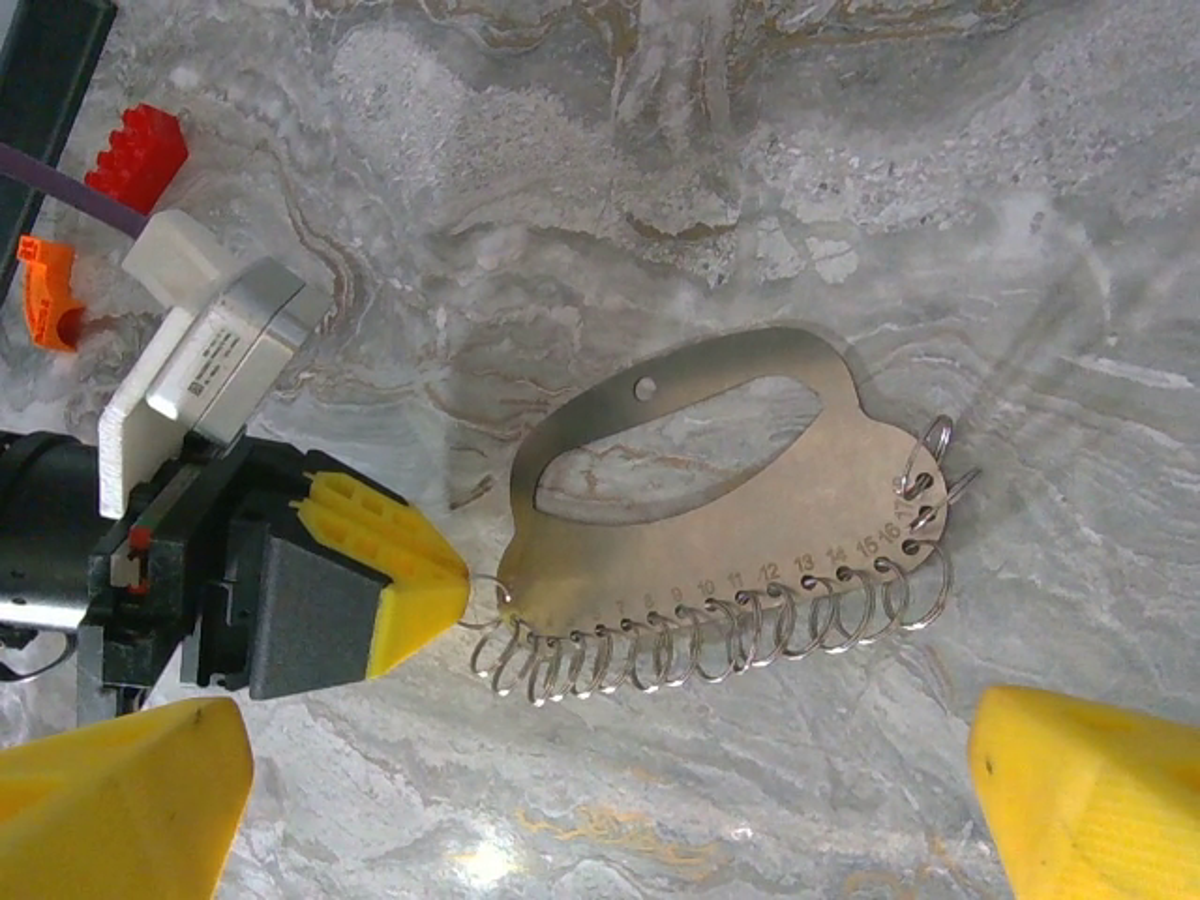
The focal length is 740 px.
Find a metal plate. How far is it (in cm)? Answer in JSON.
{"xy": [822, 510], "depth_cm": 20.3}
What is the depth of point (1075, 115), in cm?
17.7
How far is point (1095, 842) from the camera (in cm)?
7.3
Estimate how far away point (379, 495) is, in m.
0.254
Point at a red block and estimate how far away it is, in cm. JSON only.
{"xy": [143, 158], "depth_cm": 39.1}
